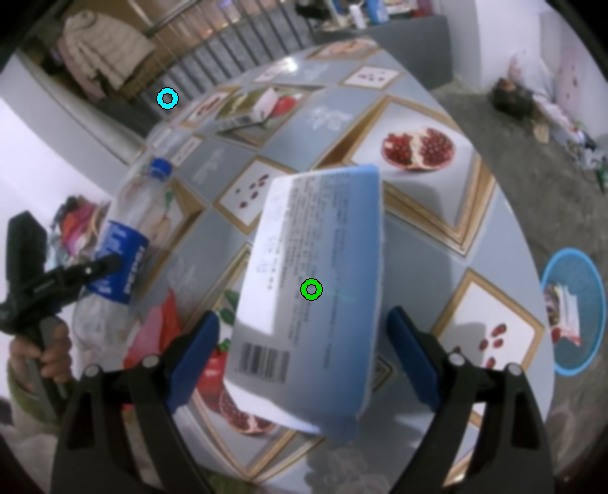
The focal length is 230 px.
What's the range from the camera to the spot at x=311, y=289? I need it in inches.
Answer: 4.3
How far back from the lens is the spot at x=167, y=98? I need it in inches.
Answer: 69.8
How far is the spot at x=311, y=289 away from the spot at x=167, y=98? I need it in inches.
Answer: 106.2
